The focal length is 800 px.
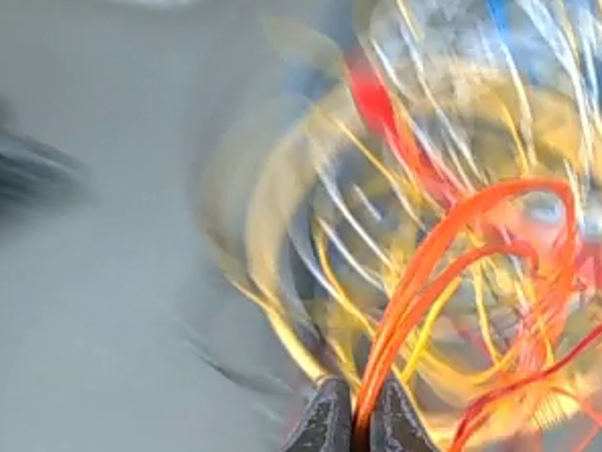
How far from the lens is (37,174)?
21.7 cm

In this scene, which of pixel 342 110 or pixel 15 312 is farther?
pixel 15 312

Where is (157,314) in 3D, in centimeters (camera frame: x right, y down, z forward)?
(-7.4, 4.7, 42.3)

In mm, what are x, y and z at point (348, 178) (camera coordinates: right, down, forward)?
(24, -23, 394)

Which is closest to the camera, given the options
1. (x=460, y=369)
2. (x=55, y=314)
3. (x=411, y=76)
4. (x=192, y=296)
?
(x=460, y=369)

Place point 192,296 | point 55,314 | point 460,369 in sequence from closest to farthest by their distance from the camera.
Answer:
point 460,369 < point 192,296 < point 55,314

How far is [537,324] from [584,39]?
0.134 metres

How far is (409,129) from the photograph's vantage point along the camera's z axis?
386mm

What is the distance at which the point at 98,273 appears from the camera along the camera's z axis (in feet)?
1.449

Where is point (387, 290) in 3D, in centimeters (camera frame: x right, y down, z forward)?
(4.1, 3.0, 37.3)

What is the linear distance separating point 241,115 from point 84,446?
192 millimetres

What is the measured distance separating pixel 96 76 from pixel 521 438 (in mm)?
305

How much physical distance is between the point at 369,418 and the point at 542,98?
0.917 feet

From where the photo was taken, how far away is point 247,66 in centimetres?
43.5

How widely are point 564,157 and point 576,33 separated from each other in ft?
0.196

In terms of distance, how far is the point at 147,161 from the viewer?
1.460 ft

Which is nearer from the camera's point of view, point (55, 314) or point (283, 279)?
point (283, 279)

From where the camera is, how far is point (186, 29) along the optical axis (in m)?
0.454

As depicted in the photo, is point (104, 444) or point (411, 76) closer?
point (411, 76)

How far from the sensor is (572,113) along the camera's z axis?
357 mm

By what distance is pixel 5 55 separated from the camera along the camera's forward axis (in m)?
0.497

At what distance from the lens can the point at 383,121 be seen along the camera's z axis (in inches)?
15.48

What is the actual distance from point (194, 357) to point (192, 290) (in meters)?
0.035
